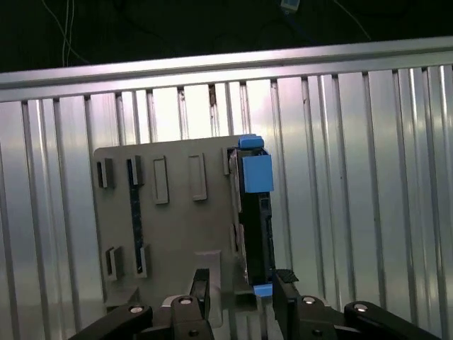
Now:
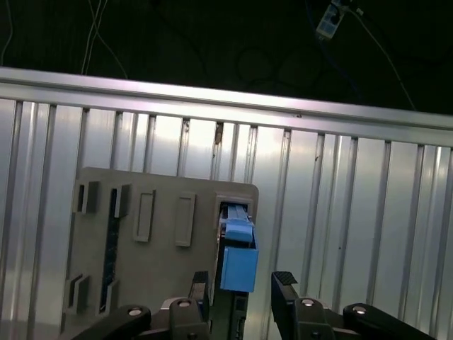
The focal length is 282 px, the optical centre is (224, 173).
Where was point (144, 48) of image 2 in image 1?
[119, 54]
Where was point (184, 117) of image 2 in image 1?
[178, 87]
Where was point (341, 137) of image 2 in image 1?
[322, 77]
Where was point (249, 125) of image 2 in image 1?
[238, 81]
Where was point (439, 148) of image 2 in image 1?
[411, 70]
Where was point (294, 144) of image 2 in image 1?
[281, 92]
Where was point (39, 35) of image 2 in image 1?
[13, 60]
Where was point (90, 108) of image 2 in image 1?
[91, 94]
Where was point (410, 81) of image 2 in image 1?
[380, 36]
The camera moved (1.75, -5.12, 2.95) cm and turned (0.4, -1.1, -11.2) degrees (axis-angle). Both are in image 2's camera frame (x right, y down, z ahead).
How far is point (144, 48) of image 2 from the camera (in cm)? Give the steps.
In image 1: (119, 54)
Lens distortion: small
Without the rotation = (119, 54) rotated by (-0.4, 1.1, 11.2) degrees = (150, 40)
Disparity in y = 40 − 48 = -8 px, too small to triangulate
Depth by eye ≈ 116.2 cm
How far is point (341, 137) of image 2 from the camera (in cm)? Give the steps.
In image 1: (322, 77)
Lens distortion: small
Without the rotation = (322, 77) rotated by (-0.4, 1.1, 11.2) degrees = (345, 100)
Disparity in y = 100 − 137 = -37 px
Pixels from centre = 100 − 173 = -73 px
Depth = (focal length × move down − pixels from centre × move ahead) / disparity = (282 × (-5.12) − (-73) × 2.95) / (-37) = (-1443.84 − (-215.35)) / (-37) = -1228.49 / (-37) = 33.2 cm
